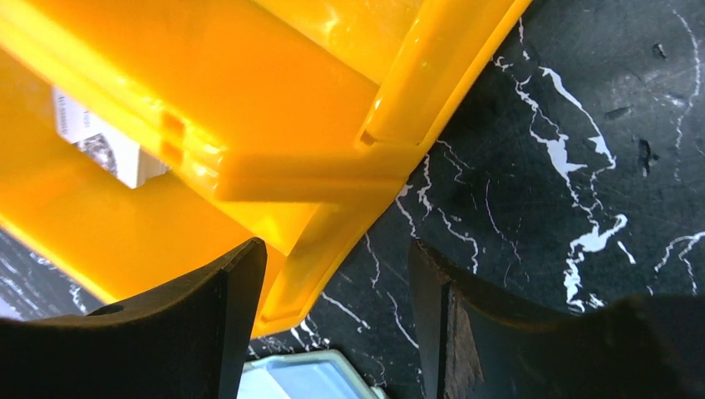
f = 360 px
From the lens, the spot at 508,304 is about 0.076 metres away.
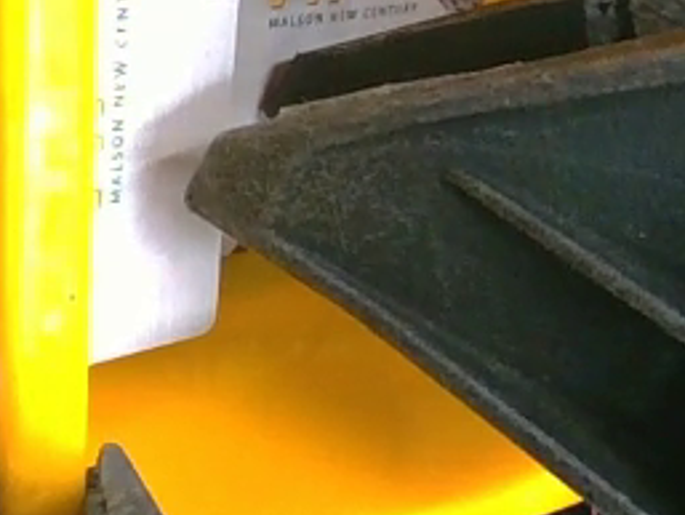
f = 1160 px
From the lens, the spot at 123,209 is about 0.175 metres away.
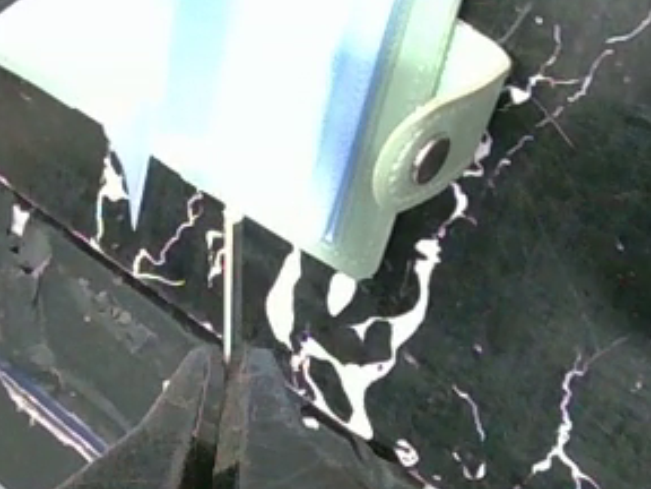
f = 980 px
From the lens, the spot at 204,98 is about 0.232 metres away.
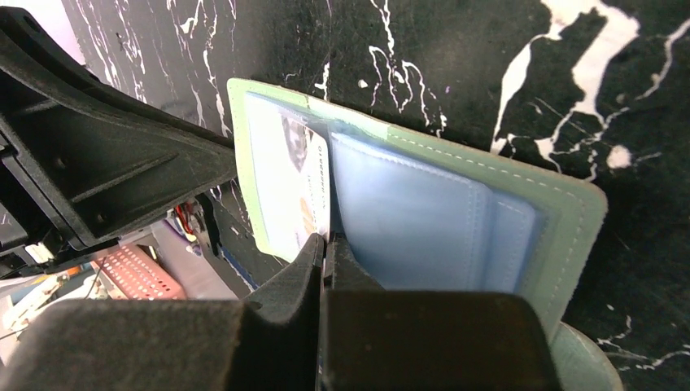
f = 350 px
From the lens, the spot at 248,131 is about 0.169 metres away.
